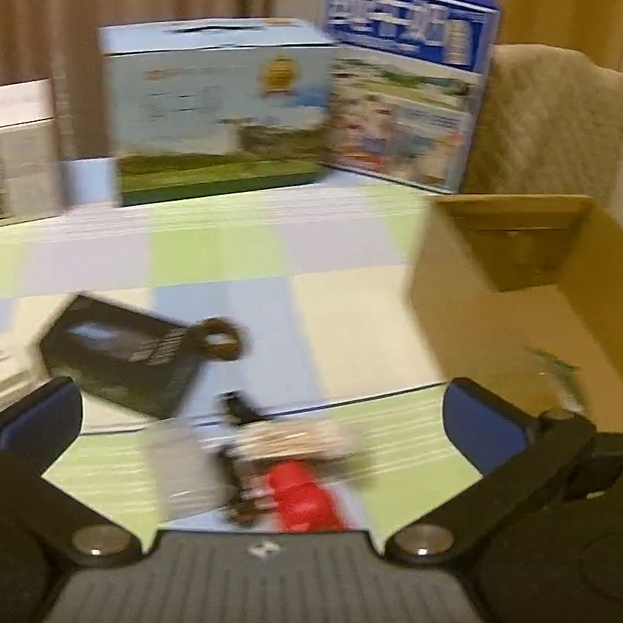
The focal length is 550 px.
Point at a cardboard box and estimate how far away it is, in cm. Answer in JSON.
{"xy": [214, 105], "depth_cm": 63.0}
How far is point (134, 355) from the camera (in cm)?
43.3
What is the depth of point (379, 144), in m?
0.744
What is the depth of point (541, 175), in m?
0.891
